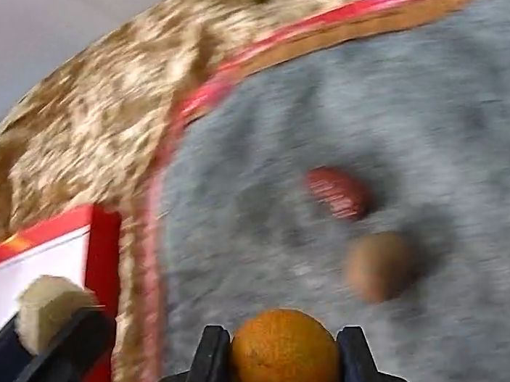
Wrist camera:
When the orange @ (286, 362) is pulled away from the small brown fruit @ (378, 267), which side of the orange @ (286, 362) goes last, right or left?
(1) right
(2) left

(1) right

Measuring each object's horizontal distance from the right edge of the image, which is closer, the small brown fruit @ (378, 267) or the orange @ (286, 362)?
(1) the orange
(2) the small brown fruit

(2) the small brown fruit

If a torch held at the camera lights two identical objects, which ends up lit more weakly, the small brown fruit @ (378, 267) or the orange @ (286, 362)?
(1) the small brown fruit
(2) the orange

(1) the small brown fruit

